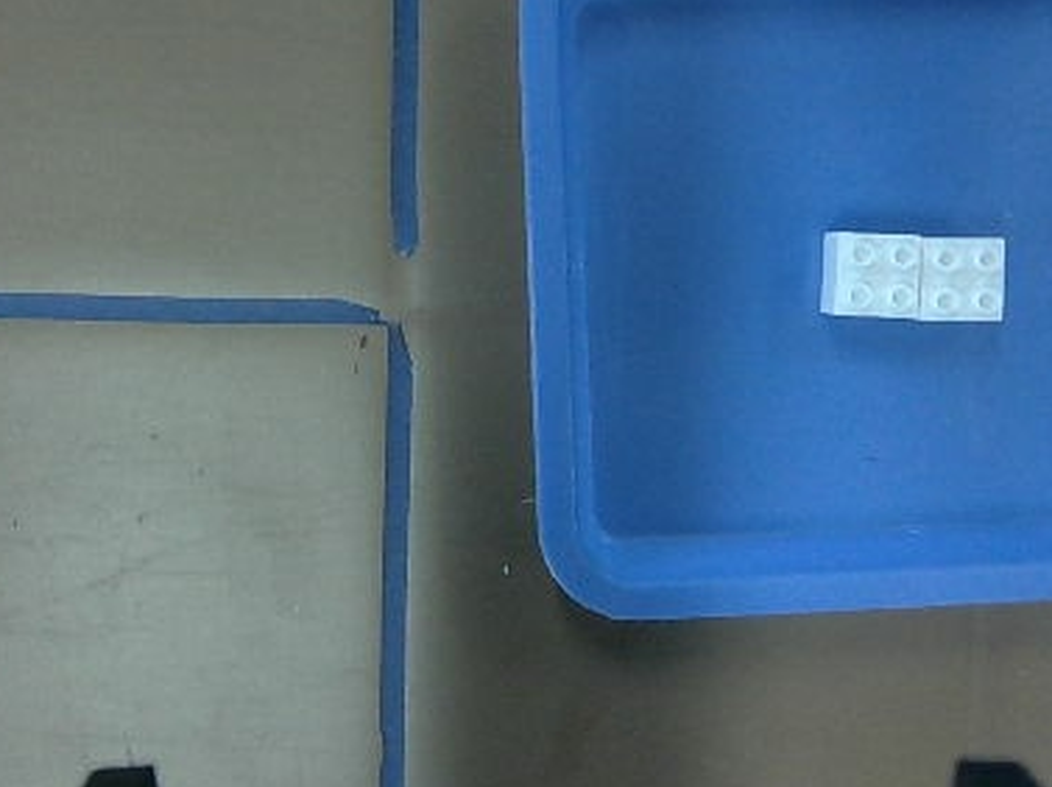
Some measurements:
breadth of the block at (866, 266)	35 mm.
the block at (866, 266) depth	499 mm.
